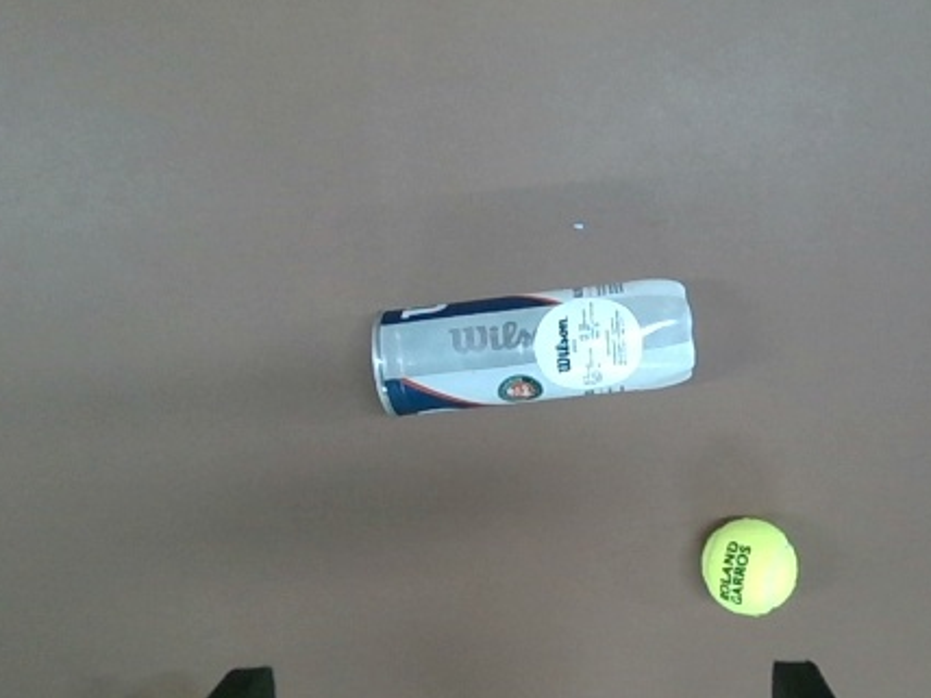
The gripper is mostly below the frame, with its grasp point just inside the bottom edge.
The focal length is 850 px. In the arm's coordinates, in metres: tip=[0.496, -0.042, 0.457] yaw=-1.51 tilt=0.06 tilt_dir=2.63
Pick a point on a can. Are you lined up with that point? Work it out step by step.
Can: pixel (599, 340)
Where the gripper would land: (579, 361)
Offset right in the picture ≈ 0.013 m
Offset up in the picture ≈ 0.014 m
Picture right, in the arm's axes = (cos(yaw), sin(yaw)) = (cos(-1.51), sin(-1.51)) = (0.061, -0.998)
Picture up, in the arm's axes = (-sin(yaw), cos(yaw)) = (0.998, 0.061)
Move = offset right × picture right + offset up × picture up = 0.013 × (0.061, -0.998) + 0.014 × (0.998, 0.061) = (0.015, -0.012) m
Goal = tip + move = (0.496, -0.042) + (0.015, -0.012) = (0.511, -0.054) m
Length of the move = √(0.015² + (-0.012)²) = 0.019 m
Lined up (within 0.02 m)? 0.019 < 0.02, so yes
